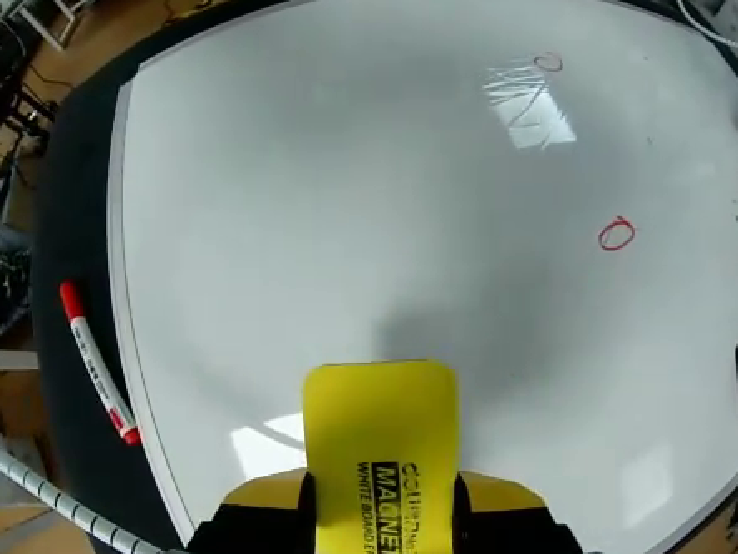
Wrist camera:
The camera's distance to the spot at pixel <539, 173> is greater than its distance to the spot at pixel <476, 496> by 13 centimetres.
The distance between the lens and the eraser near <379, 483> is 10 centimetres.
In this image, the depth of the spot at pixel <363, 59> is roughly 24 centimetres.
Between the spot at pixel <383, 42> and the spot at pixel <291, 238>, the one closer to the camera is the spot at pixel <291, 238>.
distance from the eraser near <379, 483> to the spot at pixel <383, 42> is roughly 30 centimetres
In camera coordinates, the spot at pixel <471, 34> has a depth of 25 centimetres.
Looking through the camera, the spot at pixel <319, 200> is about 21 centimetres away.
